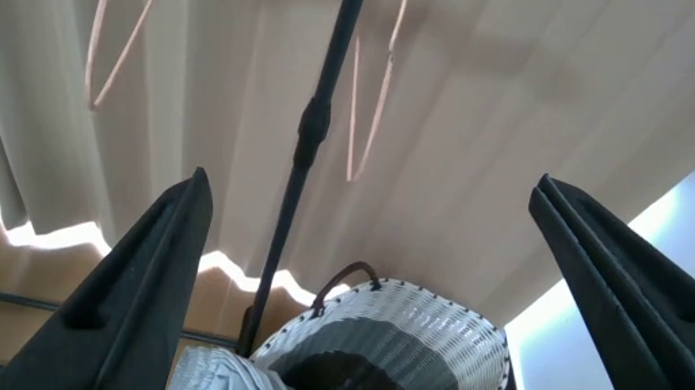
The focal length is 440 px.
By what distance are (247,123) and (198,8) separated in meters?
0.233

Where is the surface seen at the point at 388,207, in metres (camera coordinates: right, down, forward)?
(0.098, 0.032, 1.074)

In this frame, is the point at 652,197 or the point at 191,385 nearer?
the point at 191,385

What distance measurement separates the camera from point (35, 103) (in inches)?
32.38

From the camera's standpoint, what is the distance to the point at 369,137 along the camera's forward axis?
90.8cm

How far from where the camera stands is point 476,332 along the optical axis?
2.788ft

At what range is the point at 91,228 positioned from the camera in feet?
3.673

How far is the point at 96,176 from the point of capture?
994 millimetres

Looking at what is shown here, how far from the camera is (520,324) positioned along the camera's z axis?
1199mm

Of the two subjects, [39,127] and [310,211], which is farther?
[310,211]

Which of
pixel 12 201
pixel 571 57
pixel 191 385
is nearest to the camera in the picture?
pixel 191 385

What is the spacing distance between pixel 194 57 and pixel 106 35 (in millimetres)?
144

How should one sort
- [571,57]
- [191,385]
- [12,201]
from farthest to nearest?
[12,201]
[571,57]
[191,385]

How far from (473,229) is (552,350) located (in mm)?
352

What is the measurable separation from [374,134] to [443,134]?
14.1 cm

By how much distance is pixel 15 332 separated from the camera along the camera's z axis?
936 millimetres

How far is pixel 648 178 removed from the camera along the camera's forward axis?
35.73 inches

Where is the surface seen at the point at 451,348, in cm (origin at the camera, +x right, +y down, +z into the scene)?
(21.3, 31.5, 89.2)

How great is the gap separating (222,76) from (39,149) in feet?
1.489

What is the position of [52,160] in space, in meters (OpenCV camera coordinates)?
(-0.634, -0.074, 0.934)

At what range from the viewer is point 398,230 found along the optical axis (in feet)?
3.667

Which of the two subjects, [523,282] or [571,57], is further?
[523,282]

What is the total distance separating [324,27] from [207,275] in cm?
75.0
